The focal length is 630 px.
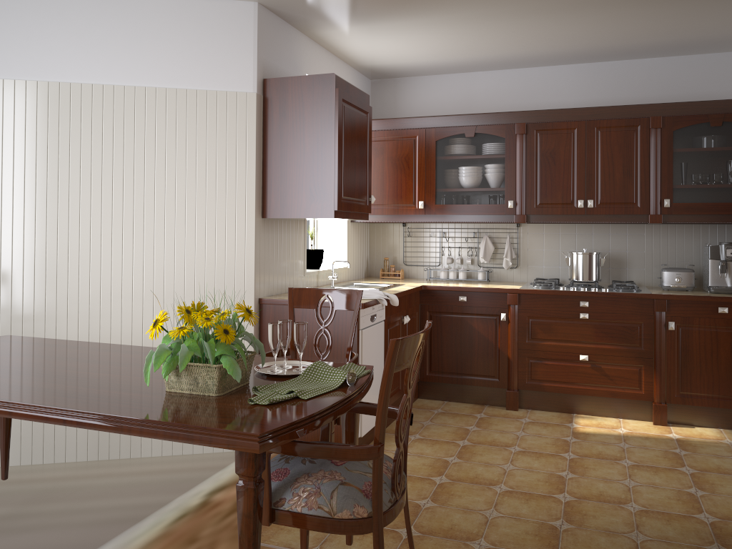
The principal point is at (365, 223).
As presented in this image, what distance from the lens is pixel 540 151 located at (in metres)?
4.33

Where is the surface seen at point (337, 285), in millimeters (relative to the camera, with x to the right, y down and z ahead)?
(-196, 418, 4284)

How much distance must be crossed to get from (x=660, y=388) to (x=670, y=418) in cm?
21

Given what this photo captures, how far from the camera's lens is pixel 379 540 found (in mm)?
1500

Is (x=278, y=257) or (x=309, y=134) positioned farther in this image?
(x=278, y=257)

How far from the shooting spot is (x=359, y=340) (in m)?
3.34

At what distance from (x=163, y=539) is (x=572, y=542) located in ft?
5.17

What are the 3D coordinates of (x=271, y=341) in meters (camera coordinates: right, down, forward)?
(-0.29, 0.35, 1.91)

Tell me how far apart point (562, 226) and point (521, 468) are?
2073 mm

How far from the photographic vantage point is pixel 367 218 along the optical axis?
3.88 meters

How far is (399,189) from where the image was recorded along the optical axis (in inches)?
184

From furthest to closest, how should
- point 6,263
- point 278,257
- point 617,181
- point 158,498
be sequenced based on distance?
point 617,181 → point 278,257 → point 6,263 → point 158,498

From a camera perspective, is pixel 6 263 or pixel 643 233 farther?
pixel 643 233

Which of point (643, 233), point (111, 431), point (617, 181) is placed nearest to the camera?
point (111, 431)

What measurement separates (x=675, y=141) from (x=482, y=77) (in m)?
1.52

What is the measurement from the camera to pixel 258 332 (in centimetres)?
349

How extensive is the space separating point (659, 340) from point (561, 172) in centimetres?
123

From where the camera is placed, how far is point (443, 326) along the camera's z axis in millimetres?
4418

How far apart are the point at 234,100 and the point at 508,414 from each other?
2.61 metres

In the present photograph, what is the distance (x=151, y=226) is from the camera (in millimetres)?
3335

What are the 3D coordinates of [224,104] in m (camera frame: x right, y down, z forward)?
(-0.77, -0.65, 3.42)

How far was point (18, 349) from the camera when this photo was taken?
7.36 ft

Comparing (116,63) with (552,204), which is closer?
(116,63)
